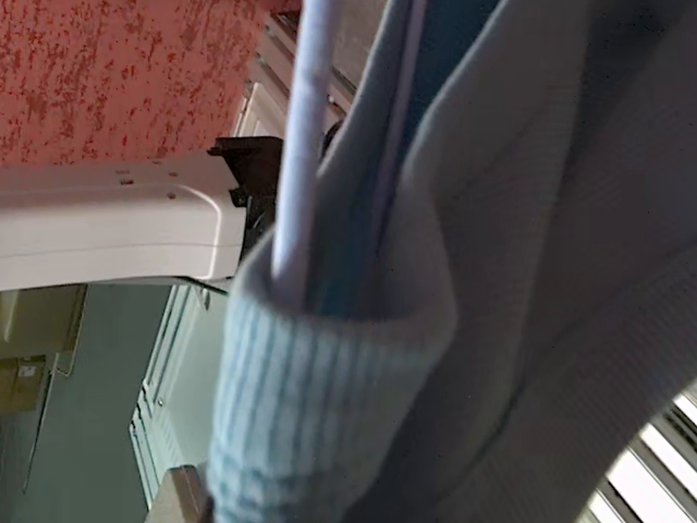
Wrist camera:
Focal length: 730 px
Between point x=609, y=505 and point x=278, y=23, which is further from where the shot was taken? point x=278, y=23
what is distance of point x=148, y=206 to the camera
Give it in mm. Roughly is fine. about 379 mm
Is point x=255, y=483 in excess of 200 mm from the lens? (yes/no) no
Please report the distance between the lens and point x=151, y=429. Give it in mm. Roughly is fine. about 970 mm
